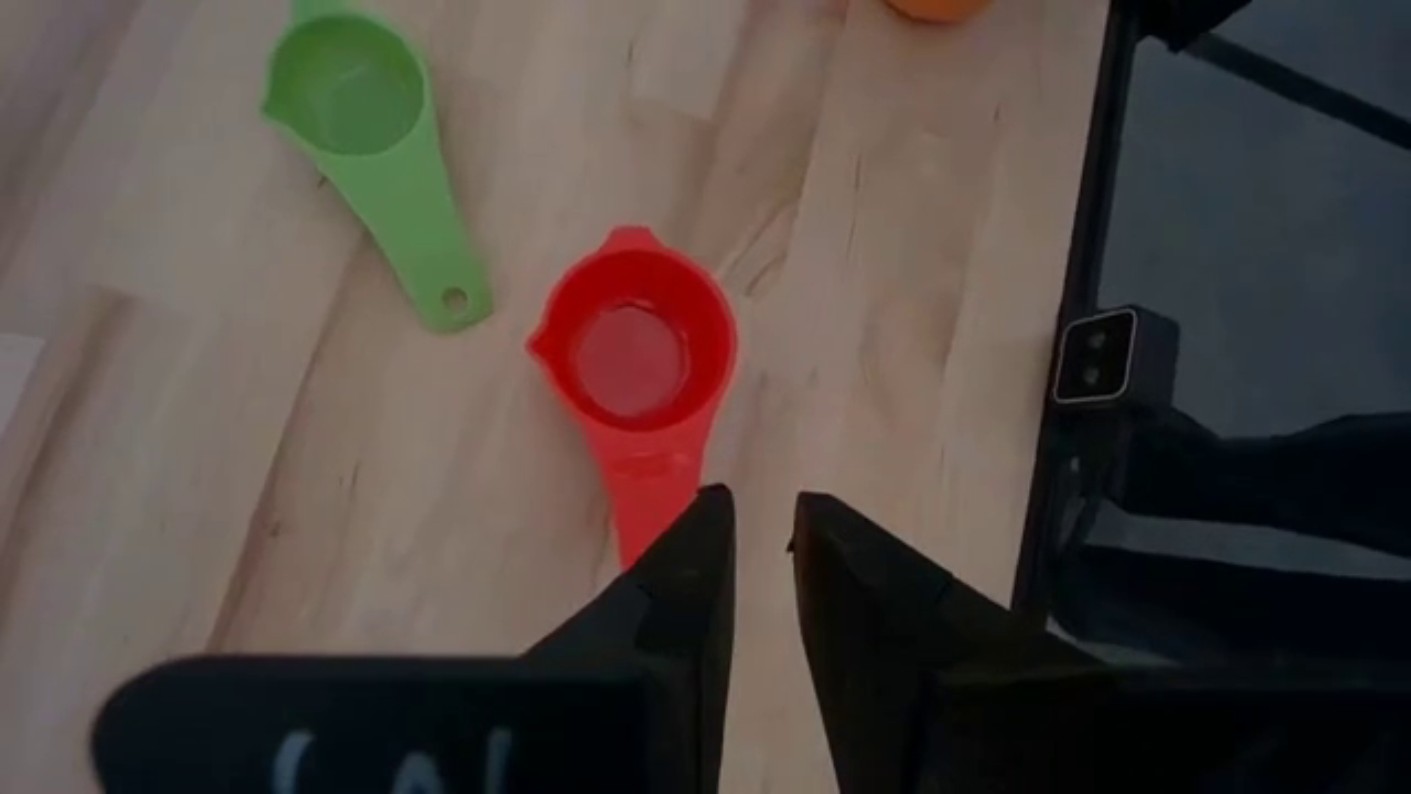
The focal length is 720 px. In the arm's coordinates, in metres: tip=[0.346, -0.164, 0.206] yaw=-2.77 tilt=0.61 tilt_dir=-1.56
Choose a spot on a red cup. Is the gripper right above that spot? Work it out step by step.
Red cup: pixel (636, 365)
Going straight down, the gripper lands at: (618, 552)
Error right in the image ≈ 0.005 m
Error up in the image ≈ 0.081 m
Image right, in the arm's axes = (cos(yaw), sin(yaw)) = (cos(-2.77), sin(-2.77)) = (-0.932, -0.363)
Image up, in the arm's axes = (-sin(yaw), cos(yaw)) = (0.363, -0.932)
Move = error right × image right + error up × image up = 0.005 × (-0.932, -0.363) + 0.081 × (0.363, -0.932) = (0.025, -0.077) m
New position = tip + move = (0.346, -0.164) + (0.025, -0.077) = (0.371, -0.241) m
Distance to move = √(0.025² + (-0.077)²) = 0.081 m
Lined up (within 0.02 m)? 0.081 ≥ 0.02, so no
